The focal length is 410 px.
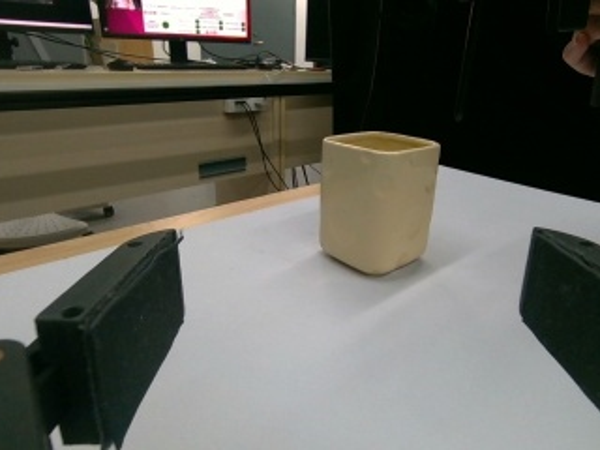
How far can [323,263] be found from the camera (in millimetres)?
375

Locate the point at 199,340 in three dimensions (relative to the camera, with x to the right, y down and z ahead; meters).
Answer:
(-0.066, 0.076, 0.271)

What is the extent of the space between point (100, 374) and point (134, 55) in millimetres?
2002

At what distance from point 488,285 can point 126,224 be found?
1934 mm

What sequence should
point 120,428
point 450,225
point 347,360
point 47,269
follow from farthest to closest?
point 450,225 > point 47,269 > point 347,360 > point 120,428

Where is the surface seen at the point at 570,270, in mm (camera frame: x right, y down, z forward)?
(56, 9, 82)

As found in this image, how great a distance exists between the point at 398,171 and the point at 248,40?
170.7 cm

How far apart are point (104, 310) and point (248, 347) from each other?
0.692ft

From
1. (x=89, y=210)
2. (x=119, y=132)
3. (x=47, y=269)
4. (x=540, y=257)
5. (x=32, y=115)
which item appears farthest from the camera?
(x=89, y=210)

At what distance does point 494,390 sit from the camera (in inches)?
9.07

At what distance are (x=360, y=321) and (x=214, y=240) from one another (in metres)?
0.19

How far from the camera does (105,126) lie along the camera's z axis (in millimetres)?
1327

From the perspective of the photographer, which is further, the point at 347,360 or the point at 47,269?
the point at 47,269

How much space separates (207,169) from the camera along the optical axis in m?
1.59

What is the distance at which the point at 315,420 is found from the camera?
0.691ft

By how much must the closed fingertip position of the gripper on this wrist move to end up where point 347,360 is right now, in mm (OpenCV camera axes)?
(18, 77, 140)

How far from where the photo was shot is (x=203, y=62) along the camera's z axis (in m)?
1.77

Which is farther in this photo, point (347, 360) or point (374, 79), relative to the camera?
point (374, 79)

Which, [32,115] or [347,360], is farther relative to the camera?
[32,115]

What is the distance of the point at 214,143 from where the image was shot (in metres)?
1.56

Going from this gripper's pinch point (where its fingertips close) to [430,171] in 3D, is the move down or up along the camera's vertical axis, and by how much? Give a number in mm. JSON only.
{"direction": "up", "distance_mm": 52}

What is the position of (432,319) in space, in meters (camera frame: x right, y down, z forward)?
(0.096, 0.069, 0.294)

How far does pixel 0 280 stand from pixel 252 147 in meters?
1.36

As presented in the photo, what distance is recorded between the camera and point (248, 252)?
0.40 m

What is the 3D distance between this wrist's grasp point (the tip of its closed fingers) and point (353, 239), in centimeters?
23.3

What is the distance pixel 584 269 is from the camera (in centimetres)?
7.9

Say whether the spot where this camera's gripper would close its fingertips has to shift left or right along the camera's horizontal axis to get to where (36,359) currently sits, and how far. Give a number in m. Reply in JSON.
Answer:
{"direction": "left", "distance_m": 0.051}
